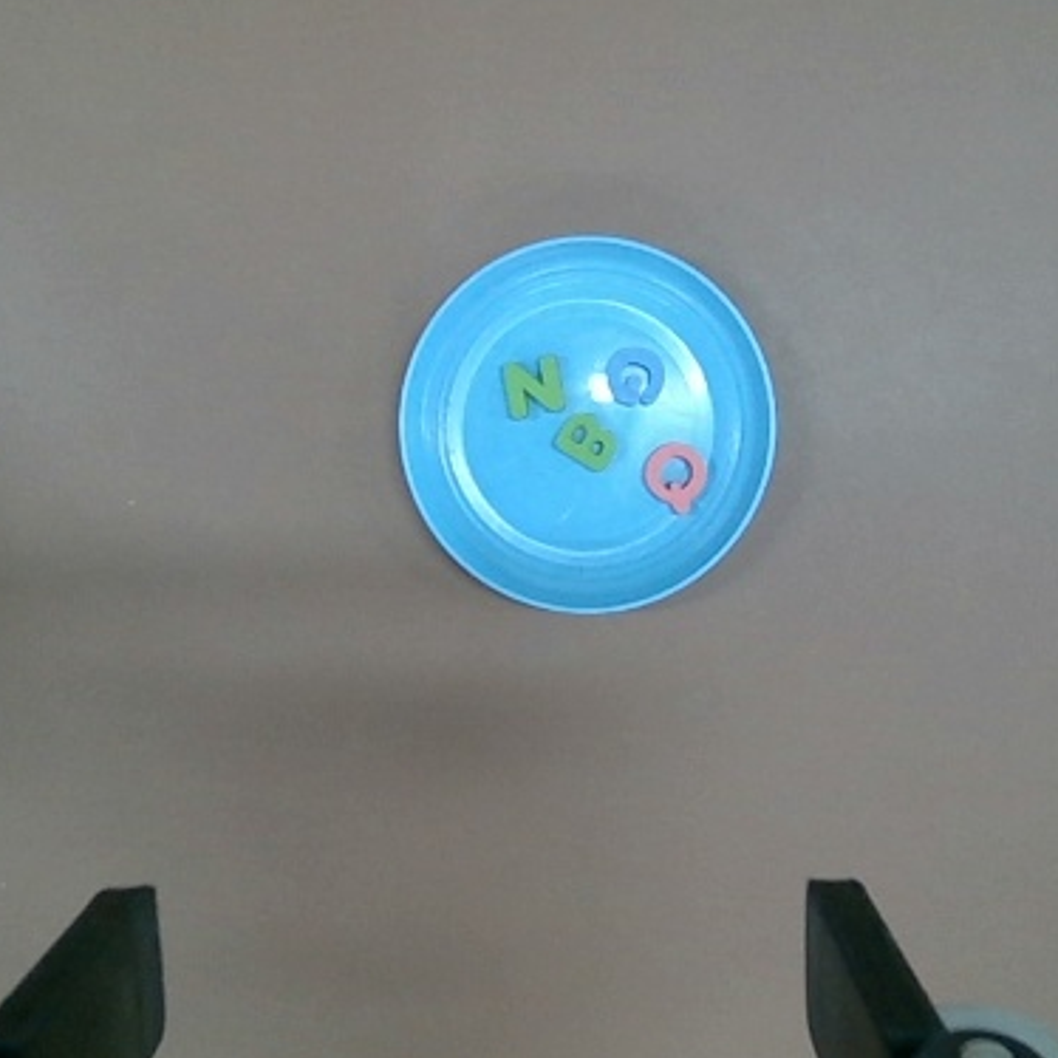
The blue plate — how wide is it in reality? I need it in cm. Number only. 20.0
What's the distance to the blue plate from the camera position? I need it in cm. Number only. 59.8
